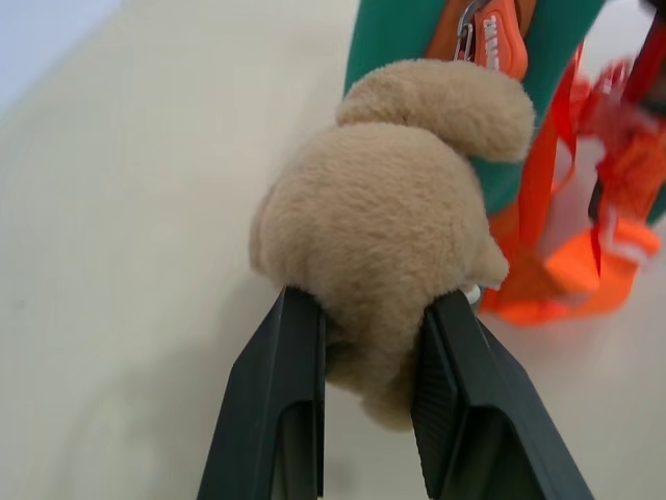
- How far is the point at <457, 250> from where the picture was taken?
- Somewhere near 7.4 centimeters.
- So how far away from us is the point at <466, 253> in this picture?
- Roughly 7.7 centimeters.
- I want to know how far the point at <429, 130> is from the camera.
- 9.2 centimeters or so.
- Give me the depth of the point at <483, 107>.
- Somewhere near 9.2 centimeters.
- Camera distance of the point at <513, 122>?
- Somewhere near 9.2 centimeters.
